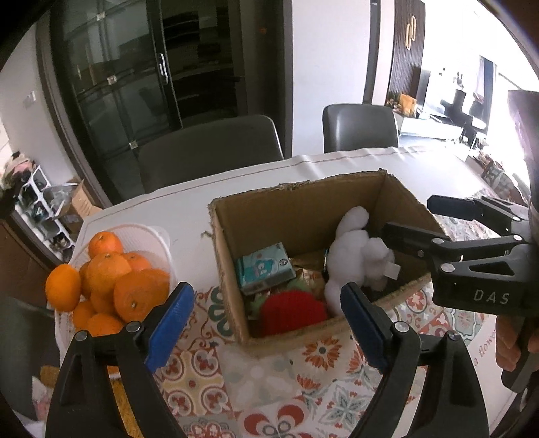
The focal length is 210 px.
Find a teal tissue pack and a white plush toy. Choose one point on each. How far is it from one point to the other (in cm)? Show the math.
Teal tissue pack: pixel (264, 269), depth ≈ 25.4 cm
White plush toy: pixel (350, 255), depth ≈ 23.4 cm
Difference in the image plane ≈ 10.5 cm
Depth difference = 25.4 - 23.4 = 2.0 cm
Straight-line distance = sqrt(difference in the image plane^2 + depth difference^2) = sqrt(10.5^2 + 2.0^2) = 10.7 cm
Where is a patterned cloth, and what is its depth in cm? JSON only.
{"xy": [255, 370], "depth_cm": 22.6}
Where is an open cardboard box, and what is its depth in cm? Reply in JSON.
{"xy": [296, 215], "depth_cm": 25.3}
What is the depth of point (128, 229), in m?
0.302
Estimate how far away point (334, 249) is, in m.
0.253
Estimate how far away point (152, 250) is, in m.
0.302
